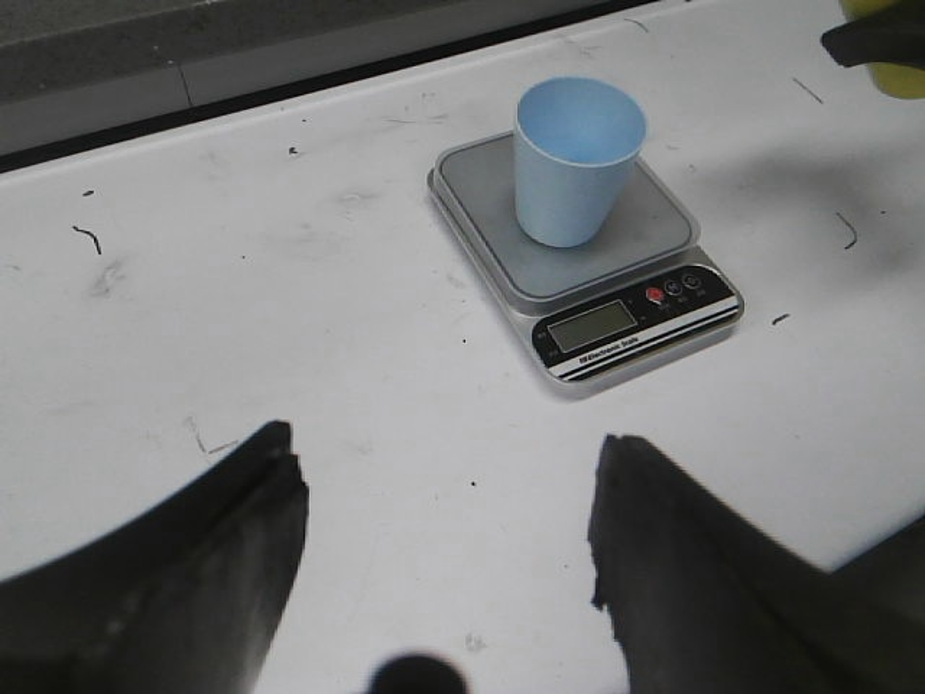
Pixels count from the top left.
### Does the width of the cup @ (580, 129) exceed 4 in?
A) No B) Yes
A) No

